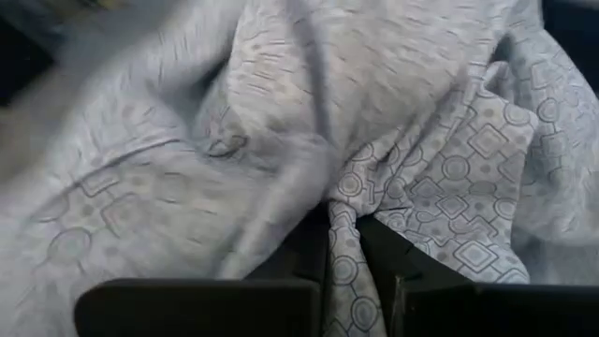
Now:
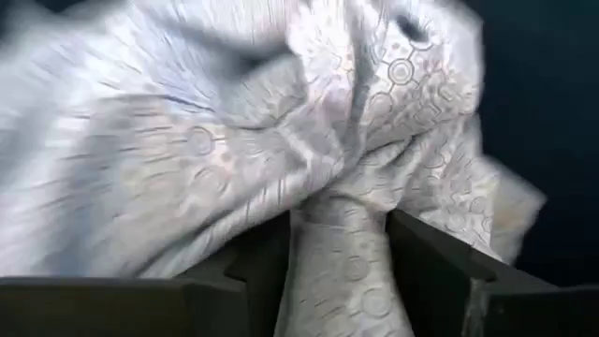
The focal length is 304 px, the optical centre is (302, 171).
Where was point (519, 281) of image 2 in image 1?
on the gripper
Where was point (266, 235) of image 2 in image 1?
on the gripper
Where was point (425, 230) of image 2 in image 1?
on the gripper
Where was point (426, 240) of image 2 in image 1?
on the gripper
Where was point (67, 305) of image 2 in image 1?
on the gripper
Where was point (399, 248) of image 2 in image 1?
on the gripper
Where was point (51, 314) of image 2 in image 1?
on the gripper
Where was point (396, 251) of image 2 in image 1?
on the gripper
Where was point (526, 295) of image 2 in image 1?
on the gripper
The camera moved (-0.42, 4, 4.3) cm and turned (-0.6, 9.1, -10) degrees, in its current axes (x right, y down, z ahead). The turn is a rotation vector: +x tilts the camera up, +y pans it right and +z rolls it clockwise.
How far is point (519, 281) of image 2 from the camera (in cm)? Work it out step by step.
In image 1: it moves with the camera, so can't triangulate
Depth ≈ 5.8 cm
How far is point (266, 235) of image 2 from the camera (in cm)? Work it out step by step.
In image 1: it moves with the camera, so can't triangulate
Depth ≈ 8.1 cm
